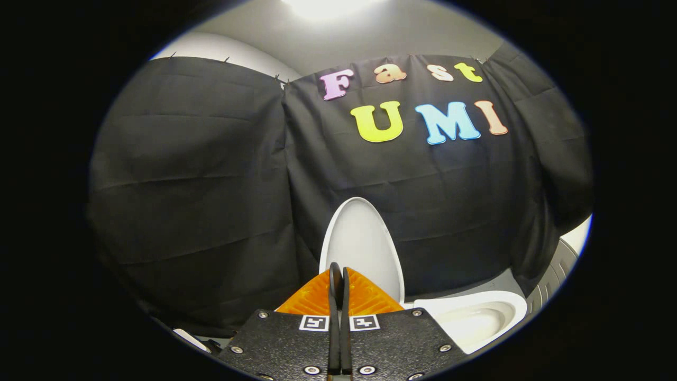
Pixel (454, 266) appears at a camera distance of 860 mm.
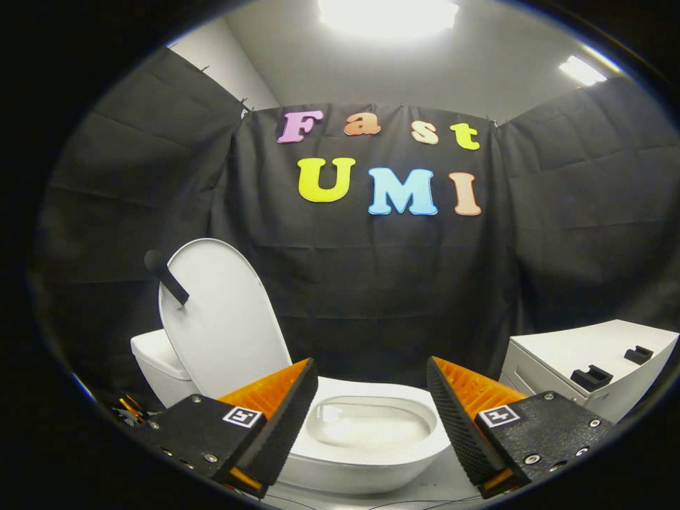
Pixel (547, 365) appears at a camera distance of 287 mm.
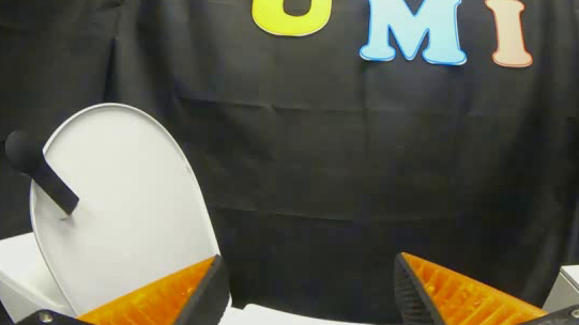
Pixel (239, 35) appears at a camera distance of 1095 mm.
